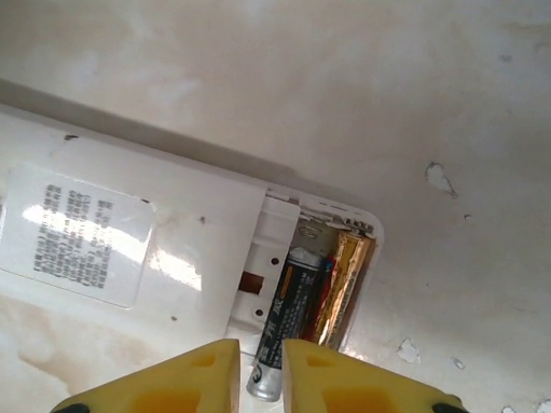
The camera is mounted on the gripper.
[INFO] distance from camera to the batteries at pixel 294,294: 11.7 cm
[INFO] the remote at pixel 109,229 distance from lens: 11.2 cm
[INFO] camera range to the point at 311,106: 12.1 cm
